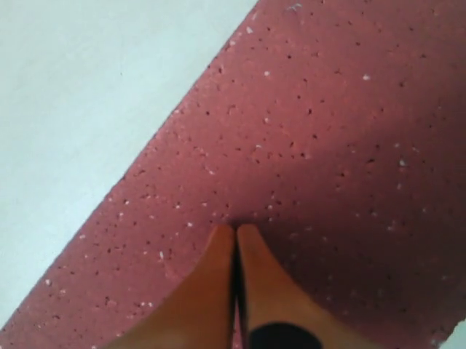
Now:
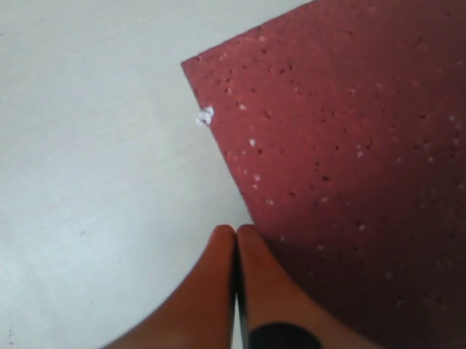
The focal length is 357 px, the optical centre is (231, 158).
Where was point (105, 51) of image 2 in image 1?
[15, 162]
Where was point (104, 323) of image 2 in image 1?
out of view
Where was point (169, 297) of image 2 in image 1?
on the gripper
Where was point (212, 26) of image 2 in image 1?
[98, 120]
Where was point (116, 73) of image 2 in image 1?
[28, 179]
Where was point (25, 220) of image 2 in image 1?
out of view
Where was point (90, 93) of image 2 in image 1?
[10, 200]
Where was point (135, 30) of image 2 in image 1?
[36, 139]
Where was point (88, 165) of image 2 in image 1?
[20, 263]
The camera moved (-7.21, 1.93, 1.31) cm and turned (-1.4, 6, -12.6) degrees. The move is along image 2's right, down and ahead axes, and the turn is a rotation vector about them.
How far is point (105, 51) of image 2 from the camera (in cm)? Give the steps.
Match in image 1: (15, 162)
Lens distortion: small
Corrected for the turn = (15, 162) rotated by (1.4, -6, 12.6) degrees = (-34, 98)
Parallax in x = -34 − 105 = -139 px
Pixels from centre = -34 − 231 = -265 px
Depth = (focal length × move right − pixels from centre × move ahead) / parallax = (357 × (-7.21) − (-265) × 1.31) / (-139) = (-2573.97 − (-347.15)) / (-139) = -2226.82 / (-139) = 16.0 cm
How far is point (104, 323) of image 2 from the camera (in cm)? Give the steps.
Match in image 1: out of view, so can't triangulate
Depth ≈ 15.8 cm
